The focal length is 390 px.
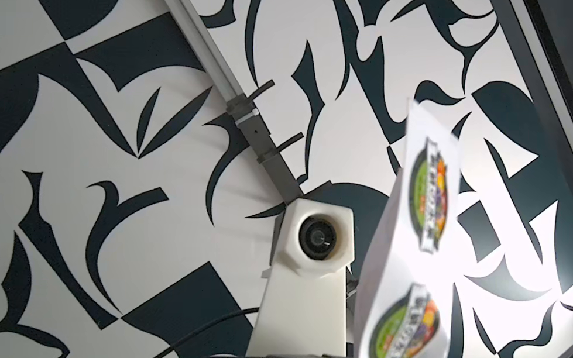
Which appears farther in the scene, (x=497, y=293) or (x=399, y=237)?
(x=497, y=293)

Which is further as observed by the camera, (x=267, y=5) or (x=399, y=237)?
(x=267, y=5)

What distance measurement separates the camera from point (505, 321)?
2.094 feet

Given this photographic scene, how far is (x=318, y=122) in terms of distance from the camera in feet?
2.094

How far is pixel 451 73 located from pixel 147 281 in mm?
573

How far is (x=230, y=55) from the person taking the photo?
25.10 inches

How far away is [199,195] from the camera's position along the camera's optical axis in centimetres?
62.8

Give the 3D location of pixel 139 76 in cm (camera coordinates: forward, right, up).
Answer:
(63.0, -19.3, 12.8)

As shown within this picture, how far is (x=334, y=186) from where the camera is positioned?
633 mm

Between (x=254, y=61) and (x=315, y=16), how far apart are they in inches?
4.62

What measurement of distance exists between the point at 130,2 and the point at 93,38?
0.068 metres

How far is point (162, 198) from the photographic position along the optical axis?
623mm

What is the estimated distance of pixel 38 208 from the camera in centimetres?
61.2

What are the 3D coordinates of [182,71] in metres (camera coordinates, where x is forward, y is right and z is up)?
(0.634, -0.138, 0.140)

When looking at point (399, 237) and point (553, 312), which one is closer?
point (399, 237)

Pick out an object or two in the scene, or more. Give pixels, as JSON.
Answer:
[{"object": "sticker sheet", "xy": [409, 313]}]

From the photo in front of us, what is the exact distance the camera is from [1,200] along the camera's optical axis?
0.609 m

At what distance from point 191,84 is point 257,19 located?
0.135 meters
